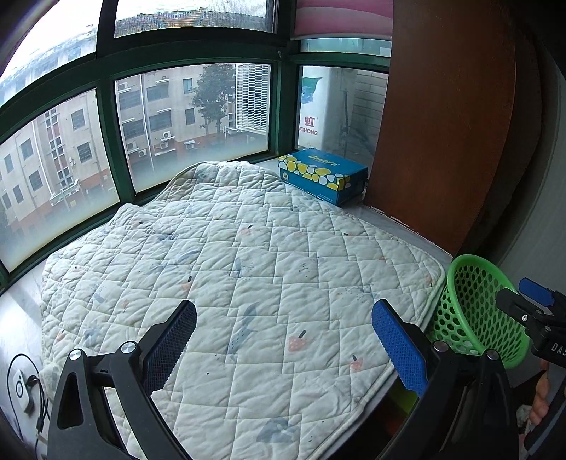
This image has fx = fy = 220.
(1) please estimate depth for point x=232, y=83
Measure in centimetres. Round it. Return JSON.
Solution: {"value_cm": 60}
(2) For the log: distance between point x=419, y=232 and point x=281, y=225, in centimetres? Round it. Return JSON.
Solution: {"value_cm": 36}
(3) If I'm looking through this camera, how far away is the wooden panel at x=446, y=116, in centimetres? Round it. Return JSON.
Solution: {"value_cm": 31}
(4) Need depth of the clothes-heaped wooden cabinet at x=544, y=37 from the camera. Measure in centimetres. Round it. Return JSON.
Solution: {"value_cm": null}
